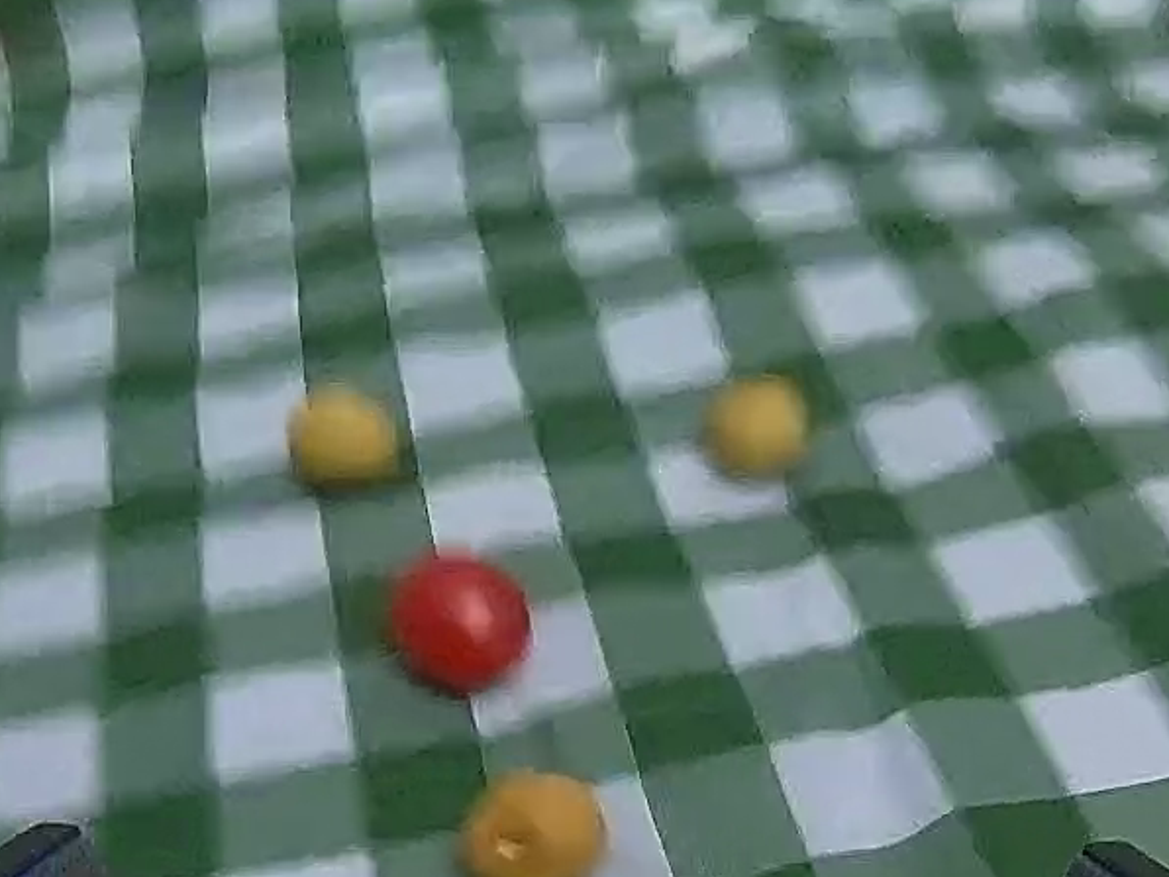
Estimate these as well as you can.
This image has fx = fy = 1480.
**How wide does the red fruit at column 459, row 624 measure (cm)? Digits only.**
3.2

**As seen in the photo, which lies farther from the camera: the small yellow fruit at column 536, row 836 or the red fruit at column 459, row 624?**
red fruit

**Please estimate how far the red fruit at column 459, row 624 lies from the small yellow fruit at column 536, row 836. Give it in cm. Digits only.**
6.2

